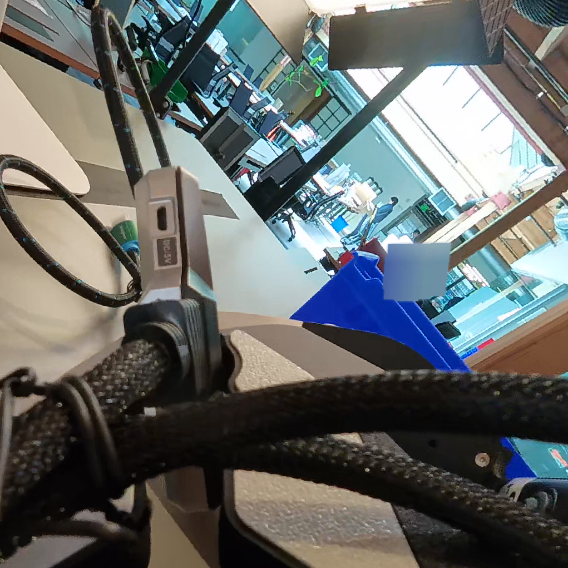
* **range the point at [350, 265] to the point at [63, 393] (m):** 0.446
* **real distance the point at [142, 83] to the point at [207, 537] (m):** 0.195
* **the point at [88, 414] → the point at [478, 460] length (m):** 0.183
* **foreground pick, the point at [350, 265] vs the point at [142, 83]:** point at [142, 83]
* **camera-to-point at [49, 49] distance (m):** 1.805
* **the point at [207, 537] camera distance (m):** 0.194
* **lens-to-point at [88, 414] distance (m):** 0.061
* **the point at [478, 460] depth estimate (m):** 0.198
